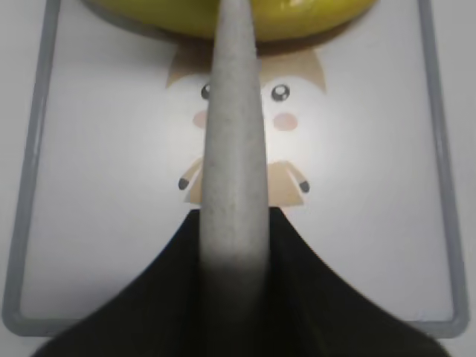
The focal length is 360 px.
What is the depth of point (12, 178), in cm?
19.8
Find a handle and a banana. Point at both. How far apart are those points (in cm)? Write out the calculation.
Handle: at (236, 149), depth ≈ 9.6 cm
Banana: at (179, 15), depth ≈ 18.7 cm
Gap in the image plane ≈ 7.8 cm
Depth gap = 18.7 − 9.6 = 9.1 cm
Straight-line distance = √(gap in the image plane² + depth gap²) = √(7.8² + 9.1²) = 12.0 cm
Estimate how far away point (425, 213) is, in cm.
18.9
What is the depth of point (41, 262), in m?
0.18
